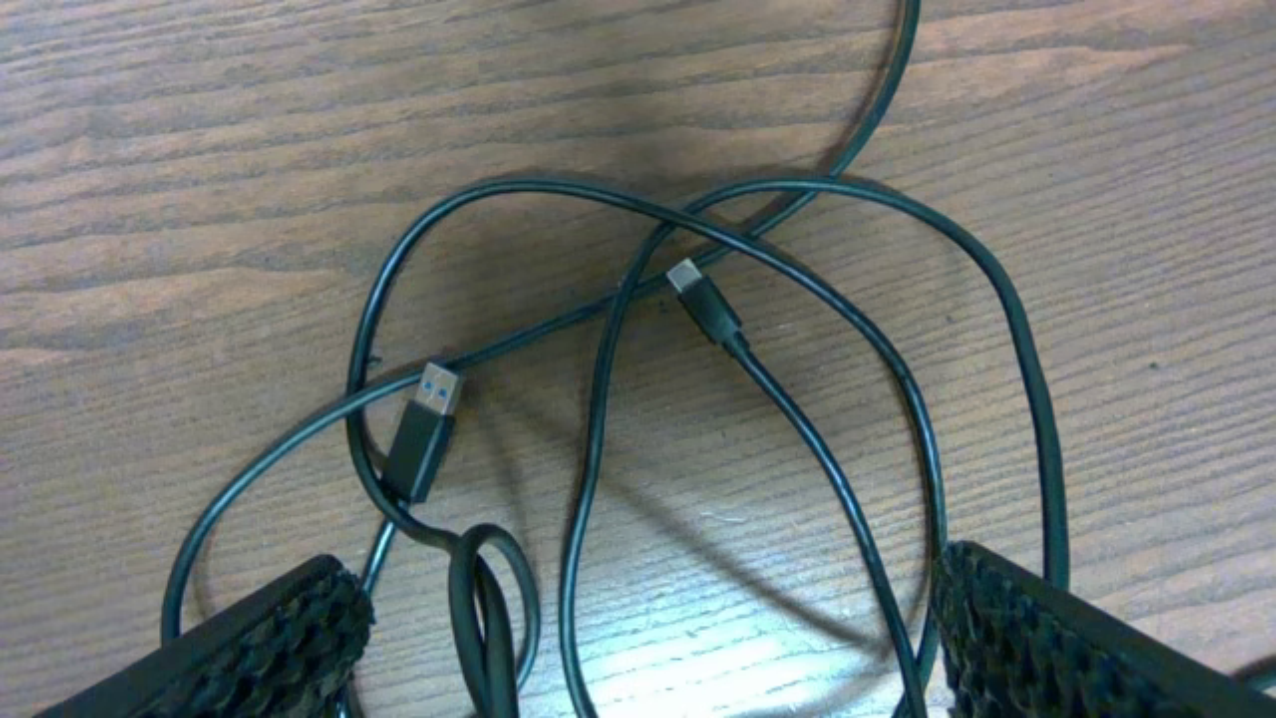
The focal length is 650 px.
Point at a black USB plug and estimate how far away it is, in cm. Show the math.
Position in the image: (423, 437)
Edges: (399, 499), (447, 370)
Size in pixels = √((447 - 399)² + (499 - 370)²) = 138 px
Physical size ≈ 3.9 cm
Distance from the camera = focal length · physical size / size in pixels = 650 · 3.9 / 138 = 18.4 cm
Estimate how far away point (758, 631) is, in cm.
18.9
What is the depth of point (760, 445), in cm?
19.5
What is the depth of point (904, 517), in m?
0.193
